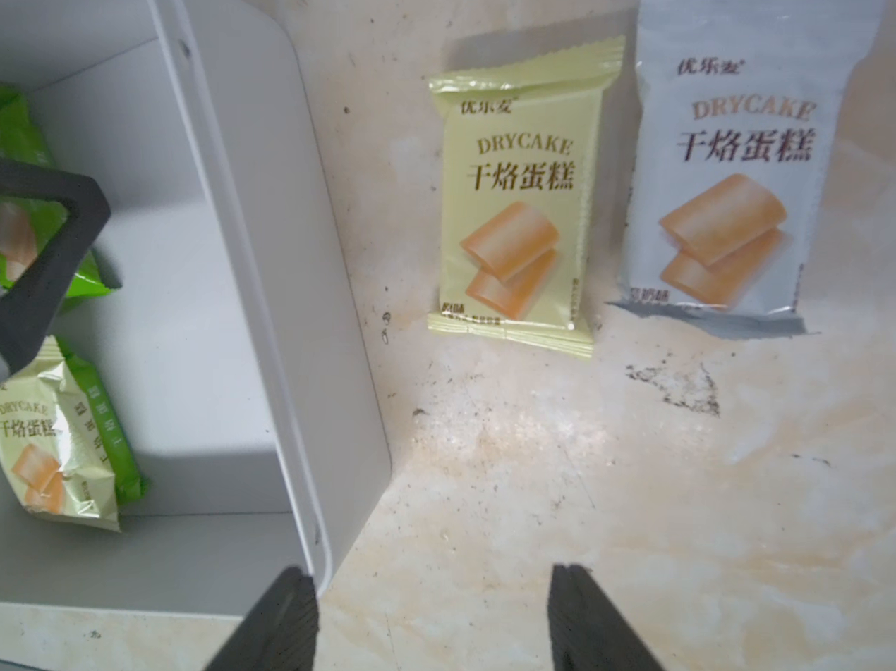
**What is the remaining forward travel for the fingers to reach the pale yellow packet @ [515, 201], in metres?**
0.075 m

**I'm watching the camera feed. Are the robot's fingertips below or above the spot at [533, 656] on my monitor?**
Above

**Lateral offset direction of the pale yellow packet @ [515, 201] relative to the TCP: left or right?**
Right

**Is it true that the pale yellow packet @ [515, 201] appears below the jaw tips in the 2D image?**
No

